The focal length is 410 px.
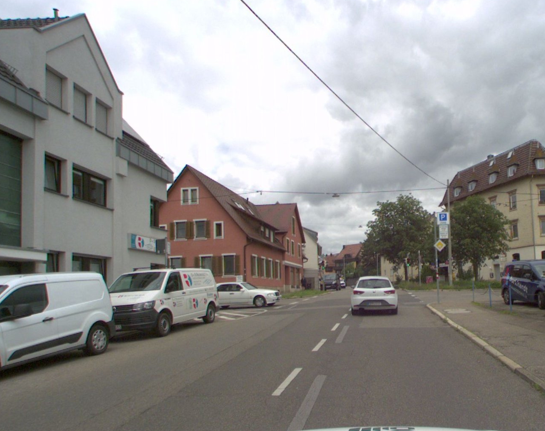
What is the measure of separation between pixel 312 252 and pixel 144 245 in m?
42.4

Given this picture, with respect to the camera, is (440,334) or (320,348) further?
(440,334)

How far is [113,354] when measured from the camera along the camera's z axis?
9.51 metres

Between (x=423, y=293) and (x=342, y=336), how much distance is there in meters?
19.9

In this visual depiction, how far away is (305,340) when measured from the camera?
9378 millimetres

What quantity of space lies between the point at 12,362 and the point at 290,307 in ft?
44.9

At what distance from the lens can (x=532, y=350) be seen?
20.5 feet

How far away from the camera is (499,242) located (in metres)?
34.8

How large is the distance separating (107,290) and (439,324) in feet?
28.4

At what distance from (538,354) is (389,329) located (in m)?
4.86

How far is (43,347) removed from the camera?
8.52 meters

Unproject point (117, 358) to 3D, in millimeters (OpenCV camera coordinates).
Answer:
(-2942, 2828, 8850)

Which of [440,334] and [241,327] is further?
[241,327]

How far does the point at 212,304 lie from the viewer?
15.7m

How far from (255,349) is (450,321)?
19.7 feet

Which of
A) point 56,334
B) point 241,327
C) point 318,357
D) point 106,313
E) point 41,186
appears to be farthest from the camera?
point 41,186

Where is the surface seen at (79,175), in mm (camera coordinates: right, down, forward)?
(-6445, -1264, 16966)

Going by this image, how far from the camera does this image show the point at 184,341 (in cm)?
1083

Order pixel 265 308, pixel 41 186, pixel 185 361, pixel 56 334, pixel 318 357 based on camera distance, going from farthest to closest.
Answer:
pixel 265 308 > pixel 41 186 > pixel 56 334 > pixel 185 361 > pixel 318 357

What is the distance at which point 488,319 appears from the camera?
34.9ft

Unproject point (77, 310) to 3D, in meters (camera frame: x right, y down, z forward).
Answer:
(-3.86, 1.99, 9.58)

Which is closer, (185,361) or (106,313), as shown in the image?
(185,361)

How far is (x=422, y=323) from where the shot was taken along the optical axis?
37.8 feet
